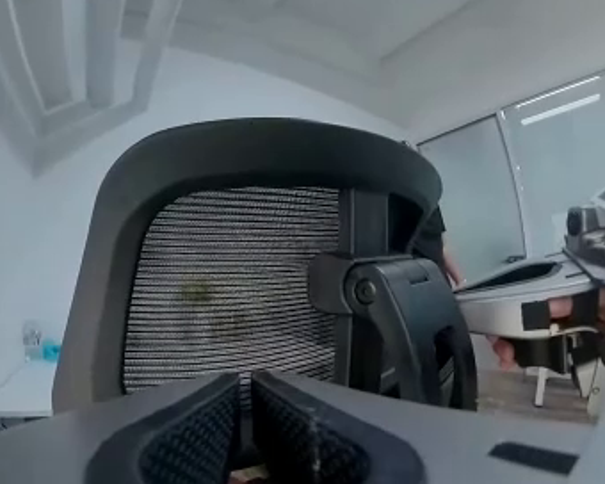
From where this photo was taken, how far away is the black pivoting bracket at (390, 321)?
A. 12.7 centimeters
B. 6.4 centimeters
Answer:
A
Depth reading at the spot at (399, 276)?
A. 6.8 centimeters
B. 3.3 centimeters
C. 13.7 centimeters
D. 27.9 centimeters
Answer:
C
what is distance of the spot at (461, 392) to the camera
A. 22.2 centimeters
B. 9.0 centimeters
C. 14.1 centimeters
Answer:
C
